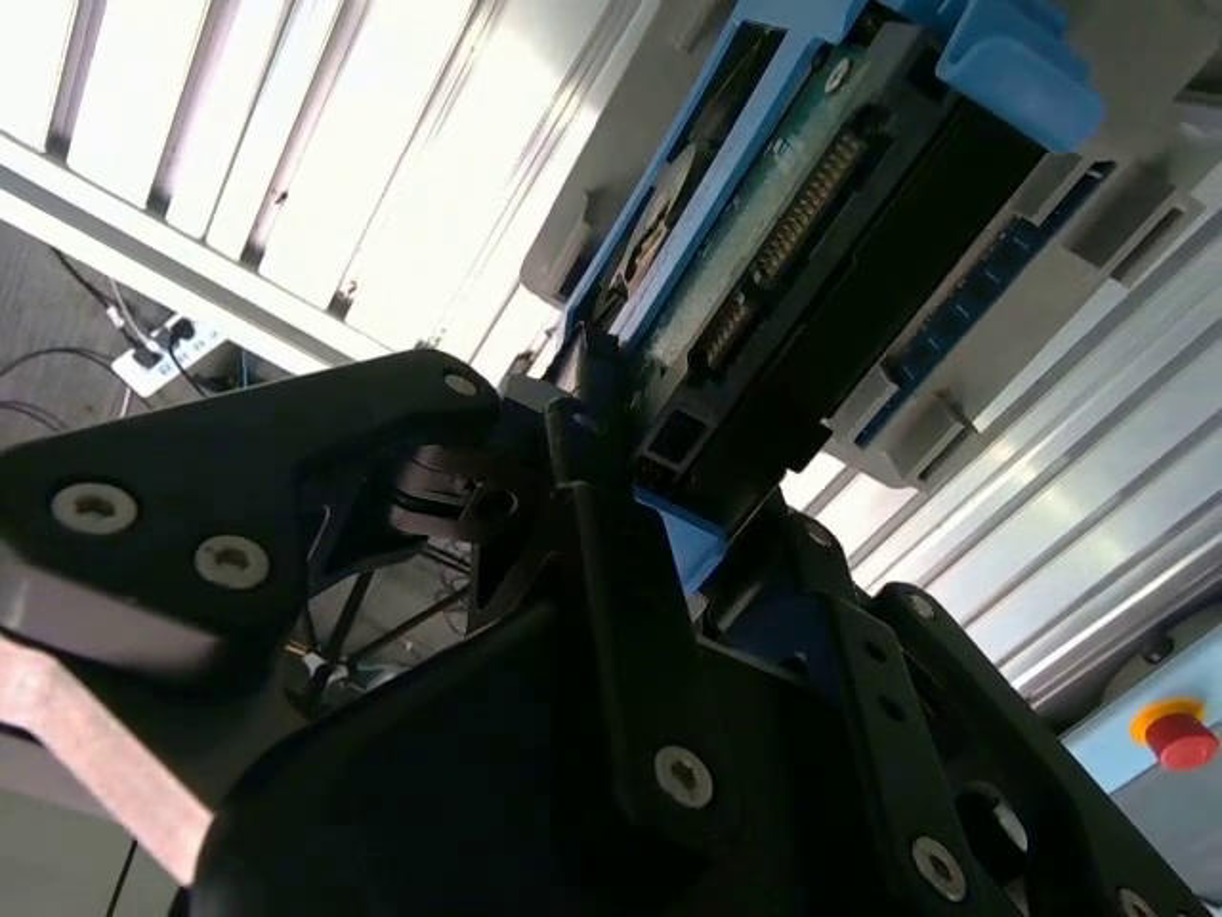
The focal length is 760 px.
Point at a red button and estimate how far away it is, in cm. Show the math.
Location: (1180, 744)
Edge pixels: (1161, 762), (1200, 723)
Size in pixels = √((1200 - 1161)² + (762 - 723)²) = 55 px
True size ≈ 2.8 cm
Depth = focal length × true size / size in pixels = 760 × 2.8 / 55 = 38.7 cm
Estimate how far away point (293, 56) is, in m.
0.279
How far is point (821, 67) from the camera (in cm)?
11.6
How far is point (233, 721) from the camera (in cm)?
6.4
